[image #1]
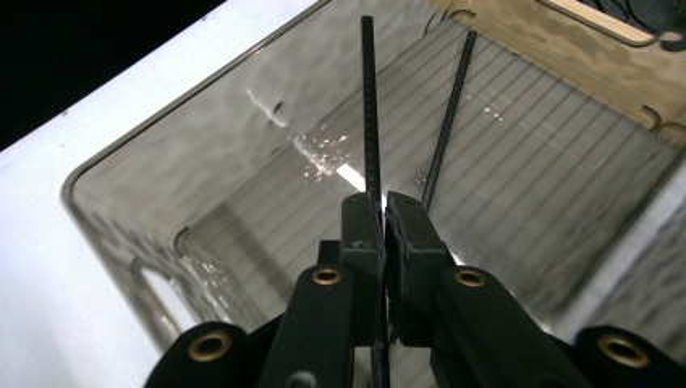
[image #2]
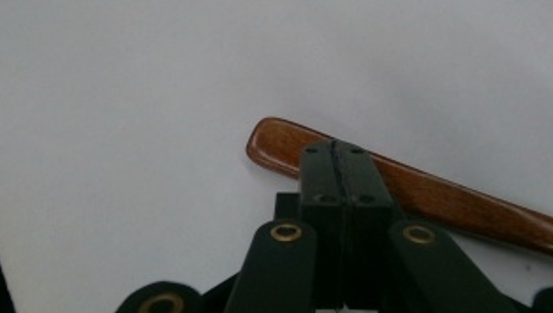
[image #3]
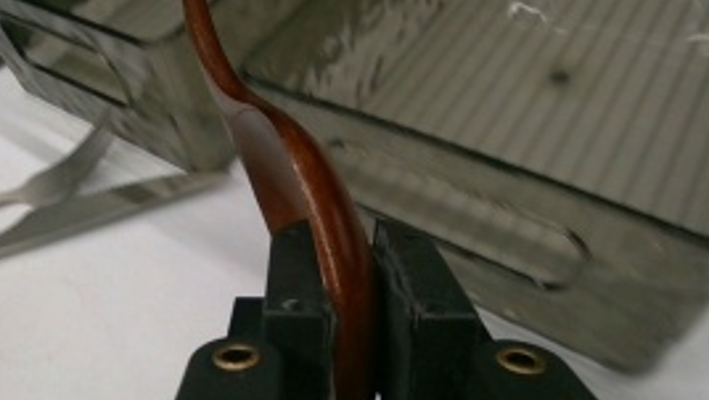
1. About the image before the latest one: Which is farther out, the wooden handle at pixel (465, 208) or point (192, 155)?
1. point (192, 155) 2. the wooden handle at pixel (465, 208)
1
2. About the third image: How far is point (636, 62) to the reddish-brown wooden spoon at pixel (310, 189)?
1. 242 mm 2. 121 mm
1
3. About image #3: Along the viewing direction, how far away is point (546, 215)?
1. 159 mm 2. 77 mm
1
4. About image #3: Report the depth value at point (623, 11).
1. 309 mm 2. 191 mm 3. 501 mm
1
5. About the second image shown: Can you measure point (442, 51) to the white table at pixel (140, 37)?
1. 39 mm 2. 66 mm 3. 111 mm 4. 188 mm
3
